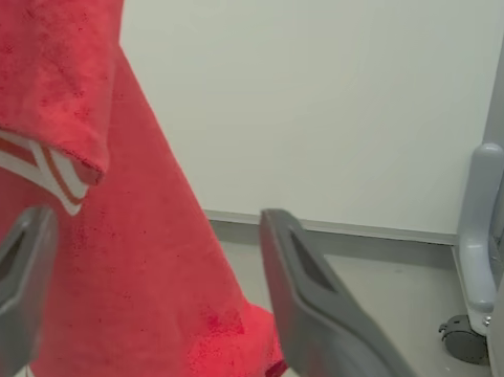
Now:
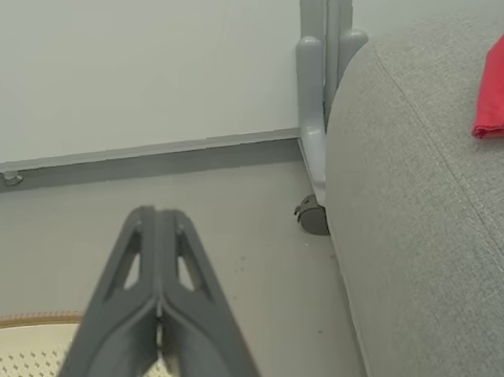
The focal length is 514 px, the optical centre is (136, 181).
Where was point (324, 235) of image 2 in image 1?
[476, 364]
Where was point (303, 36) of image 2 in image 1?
[484, 142]
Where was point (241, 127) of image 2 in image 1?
[391, 222]
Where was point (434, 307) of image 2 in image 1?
out of view
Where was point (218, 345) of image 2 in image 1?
on the gripper
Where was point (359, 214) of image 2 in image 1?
out of view
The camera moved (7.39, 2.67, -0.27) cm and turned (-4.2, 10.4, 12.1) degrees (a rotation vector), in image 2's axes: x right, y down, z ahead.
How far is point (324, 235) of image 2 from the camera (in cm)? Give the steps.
In image 1: (476, 364)
Lens distortion: too large to triangulate
Depth: about 75.9 cm
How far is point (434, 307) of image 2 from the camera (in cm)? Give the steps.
In image 1: out of view, so can't triangulate
Depth: about 29.9 cm
